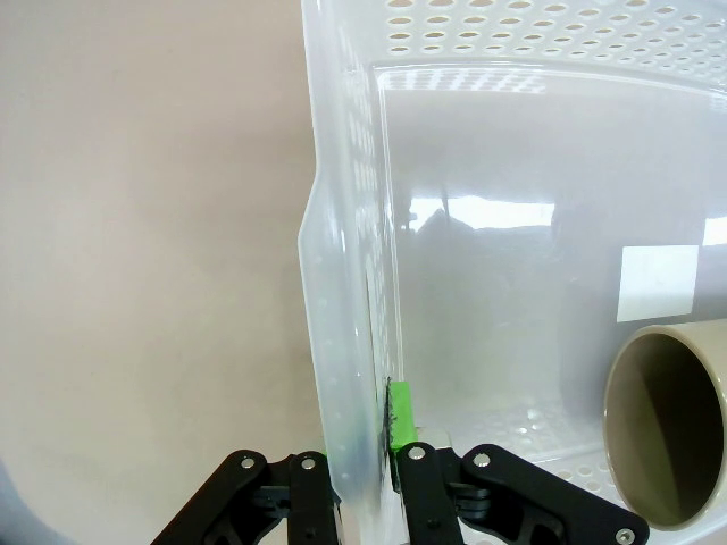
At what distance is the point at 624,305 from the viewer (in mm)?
162

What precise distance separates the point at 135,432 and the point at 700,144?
13.95 inches

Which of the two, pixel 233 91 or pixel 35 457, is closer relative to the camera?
pixel 233 91

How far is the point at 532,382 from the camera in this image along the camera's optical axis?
17.5 centimetres

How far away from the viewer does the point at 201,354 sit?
200mm

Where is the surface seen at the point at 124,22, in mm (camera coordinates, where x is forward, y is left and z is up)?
(159, 124, 134)

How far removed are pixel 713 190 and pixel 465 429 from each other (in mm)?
181

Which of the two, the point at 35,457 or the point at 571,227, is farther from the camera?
the point at 35,457

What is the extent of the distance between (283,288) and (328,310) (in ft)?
0.341

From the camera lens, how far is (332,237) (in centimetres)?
8.3

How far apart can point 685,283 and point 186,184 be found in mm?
244

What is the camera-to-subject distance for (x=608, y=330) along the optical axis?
166 millimetres

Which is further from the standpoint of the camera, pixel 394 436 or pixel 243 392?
pixel 243 392

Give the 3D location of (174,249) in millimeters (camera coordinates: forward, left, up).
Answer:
(187, 92, 14)

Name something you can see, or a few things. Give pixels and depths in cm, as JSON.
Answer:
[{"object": "basket", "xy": [341, 284], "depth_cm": 8.5}]

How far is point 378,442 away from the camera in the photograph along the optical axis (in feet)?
0.338

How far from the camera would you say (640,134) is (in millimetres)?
142

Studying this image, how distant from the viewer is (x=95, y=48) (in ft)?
0.538
